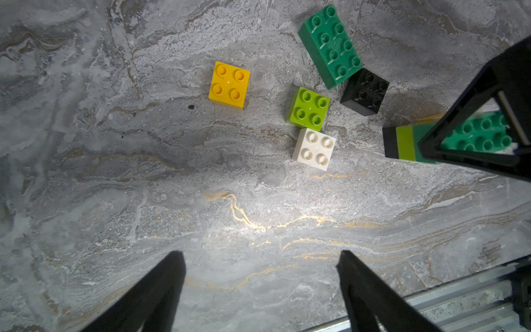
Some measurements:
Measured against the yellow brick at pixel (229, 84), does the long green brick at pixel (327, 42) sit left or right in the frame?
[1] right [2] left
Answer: 1
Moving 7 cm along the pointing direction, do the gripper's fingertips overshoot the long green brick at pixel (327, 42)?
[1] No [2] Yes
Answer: 1
